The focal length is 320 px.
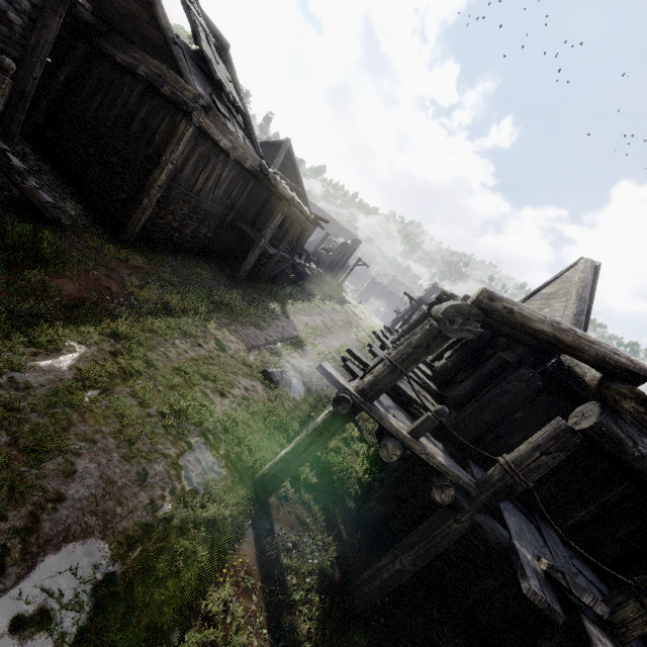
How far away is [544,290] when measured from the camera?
37.8 feet

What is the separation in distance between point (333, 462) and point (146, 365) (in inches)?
191

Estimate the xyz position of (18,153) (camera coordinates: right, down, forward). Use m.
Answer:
(-9.56, -5.34, 10.15)

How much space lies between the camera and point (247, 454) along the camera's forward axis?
6488 millimetres

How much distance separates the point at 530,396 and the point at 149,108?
13916mm

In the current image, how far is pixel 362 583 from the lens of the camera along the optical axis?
529 centimetres

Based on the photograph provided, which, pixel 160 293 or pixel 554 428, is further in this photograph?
pixel 160 293

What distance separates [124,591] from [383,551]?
5458 millimetres

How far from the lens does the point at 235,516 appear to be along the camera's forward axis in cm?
525

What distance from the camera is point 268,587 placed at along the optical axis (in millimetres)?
4891

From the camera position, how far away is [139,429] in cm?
531

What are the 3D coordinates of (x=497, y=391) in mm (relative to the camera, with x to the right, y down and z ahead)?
(3706, 1450, 6875)

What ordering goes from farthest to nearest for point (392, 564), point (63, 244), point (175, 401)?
1. point (63, 244)
2. point (175, 401)
3. point (392, 564)

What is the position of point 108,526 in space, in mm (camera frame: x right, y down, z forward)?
(-2567, 2422, 3865)

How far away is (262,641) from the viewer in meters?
4.27

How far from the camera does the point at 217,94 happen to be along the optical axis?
12.7 metres

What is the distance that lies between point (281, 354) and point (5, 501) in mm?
8753

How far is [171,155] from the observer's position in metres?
10.7

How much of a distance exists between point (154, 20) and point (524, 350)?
15184mm

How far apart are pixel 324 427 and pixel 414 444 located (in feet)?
5.03

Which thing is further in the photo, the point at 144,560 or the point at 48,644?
the point at 144,560

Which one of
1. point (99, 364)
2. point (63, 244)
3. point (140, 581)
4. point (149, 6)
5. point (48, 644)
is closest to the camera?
point (48, 644)

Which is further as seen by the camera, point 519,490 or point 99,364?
point 99,364
